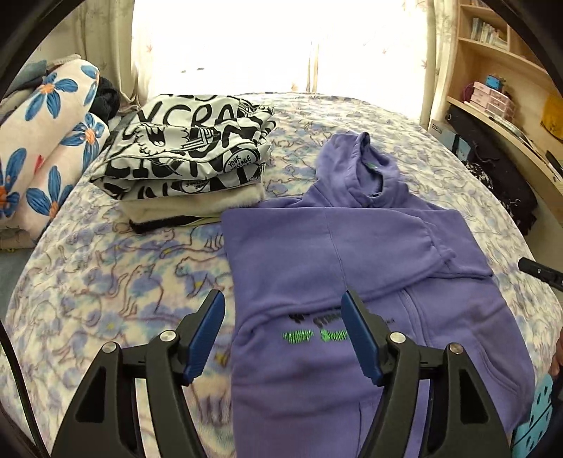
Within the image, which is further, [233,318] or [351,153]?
[351,153]

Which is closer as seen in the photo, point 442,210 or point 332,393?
point 332,393

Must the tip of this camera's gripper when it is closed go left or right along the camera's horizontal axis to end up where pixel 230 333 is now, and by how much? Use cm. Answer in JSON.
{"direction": "left", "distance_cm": 5.8}

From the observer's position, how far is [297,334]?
21.9cm

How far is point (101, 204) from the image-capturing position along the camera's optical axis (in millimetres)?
384

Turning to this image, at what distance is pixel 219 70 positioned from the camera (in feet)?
3.076

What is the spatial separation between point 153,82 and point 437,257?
1492 millimetres

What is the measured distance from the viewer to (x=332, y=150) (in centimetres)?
48.6

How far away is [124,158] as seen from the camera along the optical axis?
0.238 meters

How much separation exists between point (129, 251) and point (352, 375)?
1.242 feet

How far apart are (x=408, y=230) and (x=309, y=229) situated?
7.29 inches

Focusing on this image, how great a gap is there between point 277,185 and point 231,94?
3.351 feet

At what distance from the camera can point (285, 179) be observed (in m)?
0.451

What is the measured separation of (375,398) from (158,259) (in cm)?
35.1

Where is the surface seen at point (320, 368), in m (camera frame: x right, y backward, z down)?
(0.042, -0.193, 0.133)

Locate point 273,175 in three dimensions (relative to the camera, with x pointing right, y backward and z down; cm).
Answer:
(-1.5, -46.0, -13.9)

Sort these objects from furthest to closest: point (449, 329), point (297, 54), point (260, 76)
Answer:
point (260, 76), point (297, 54), point (449, 329)

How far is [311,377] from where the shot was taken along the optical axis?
0.617 feet

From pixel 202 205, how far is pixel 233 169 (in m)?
0.081

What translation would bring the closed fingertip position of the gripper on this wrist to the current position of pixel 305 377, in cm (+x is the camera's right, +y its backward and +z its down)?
(2.7, -5.8, 10.6)

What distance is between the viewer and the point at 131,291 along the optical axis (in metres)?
0.255

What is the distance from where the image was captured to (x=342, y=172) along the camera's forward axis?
1.395 ft

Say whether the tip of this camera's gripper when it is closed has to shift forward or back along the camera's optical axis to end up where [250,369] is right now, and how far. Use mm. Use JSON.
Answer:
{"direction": "forward", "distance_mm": 62}

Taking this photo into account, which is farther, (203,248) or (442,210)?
(442,210)

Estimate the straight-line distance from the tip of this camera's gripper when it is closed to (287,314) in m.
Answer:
0.120

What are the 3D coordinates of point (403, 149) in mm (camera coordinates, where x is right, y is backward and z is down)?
(418, -604, -306)

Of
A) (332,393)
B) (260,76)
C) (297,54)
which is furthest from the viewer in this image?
(260,76)
